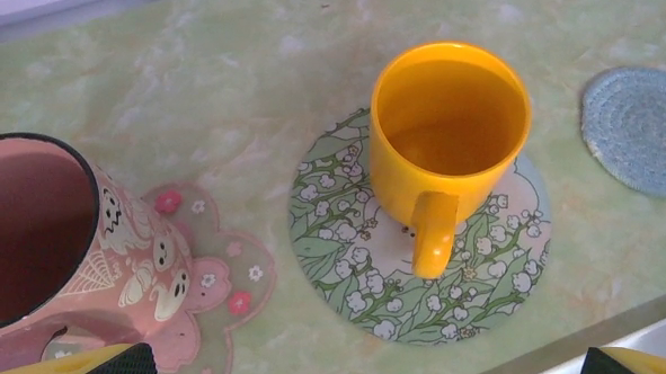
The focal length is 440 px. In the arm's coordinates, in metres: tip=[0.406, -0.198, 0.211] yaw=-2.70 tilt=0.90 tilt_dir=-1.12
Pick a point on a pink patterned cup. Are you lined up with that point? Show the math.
Pink patterned cup: at (68, 225)
Going straight down, the gripper lands at: (367, 370)
Offset right in the picture ~ -0.180 m
Offset up in the picture ~ 0.075 m
Picture right, in the arm's axes = (cos(yaw), sin(yaw)) = (cos(-2.70), sin(-2.70)) = (-0.904, -0.427)
Picture up, in the arm's axes = (-sin(yaw), cos(yaw)) = (0.427, -0.904)
Move = offset right * picture right + offset up * picture up = -0.180 * (-0.904, -0.427) + 0.075 * (0.427, -0.904) = (0.195, 0.009) m
Target = tip + move = (0.406, -0.198) + (0.195, 0.009) = (0.601, -0.189) m
Length of the move = sqrt(0.195**2 + 0.009**2) = 0.195 m
Lined up (within 0.02 m)? 0.195 >= 0.02, so no
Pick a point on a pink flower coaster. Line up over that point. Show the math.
Pink flower coaster: at (214, 304)
Going straight down, the gripper lands at: (367, 370)
Offset right in the picture ~ -0.101 m
Offset up in the picture ~ 0.038 m
Picture right, in the arm's axes = (cos(yaw), sin(yaw)) = (cos(-2.70), sin(-2.70)) = (-0.904, -0.427)
Picture up, in the arm's axes = (-sin(yaw), cos(yaw)) = (0.427, -0.904)
Move = offset right * picture right + offset up * picture up = -0.101 * (-0.904, -0.427) + 0.038 * (0.427, -0.904) = (0.108, 0.009) m
Target = tip + move = (0.406, -0.198) + (0.108, 0.009) = (0.514, -0.189) m
Length of the move = sqrt(0.108**2 + 0.009**2) = 0.108 m
Already lined up (within 0.02 m)? 0.108 >= 0.02, so no
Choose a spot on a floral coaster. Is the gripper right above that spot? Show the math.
Floral coaster: at (338, 225)
Going straight down, the gripper lands at: (367, 370)
Offset right in the picture ~ -0.021 m
Offset up in the picture ~ 0.093 m
Picture right, in the arm's axes = (cos(yaw), sin(yaw)) = (cos(-2.70), sin(-2.70)) = (-0.904, -0.427)
Picture up, in the arm's axes = (-sin(yaw), cos(yaw)) = (0.427, -0.904)
Move = offset right * picture right + offset up * picture up = -0.021 * (-0.904, -0.427) + 0.093 * (0.427, -0.904) = (0.059, -0.075) m
Target = tip + move = (0.406, -0.198) + (0.059, -0.075) = (0.465, -0.273) m
Length of the move = sqrt(0.059**2 + (-0.075)**2) = 0.095 m
Lined up (within 0.02 m)? 0.095 >= 0.02, so no
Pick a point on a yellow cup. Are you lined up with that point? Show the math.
Yellow cup: at (451, 135)
Going straight down, the gripper lands at: (367, 370)
Offset right in the picture ~ 0.056 m
Offset up in the picture ~ 0.154 m
Picture right, in the arm's axes = (cos(yaw), sin(yaw)) = (cos(-2.70), sin(-2.70)) = (-0.904, -0.427)
Picture up, in the arm's axes = (-sin(yaw), cos(yaw)) = (0.427, -0.904)
Move = offset right * picture right + offset up * picture up = 0.056 * (-0.904, -0.427) + 0.154 * (0.427, -0.904) = (0.015, -0.163) m
Target = tip + move = (0.406, -0.198) + (0.015, -0.163) = (0.421, -0.361) m
Length of the move = sqrt(0.015**2 + (-0.163)**2) = 0.164 m
Lined up (within 0.02 m)? 0.164 >= 0.02, so no
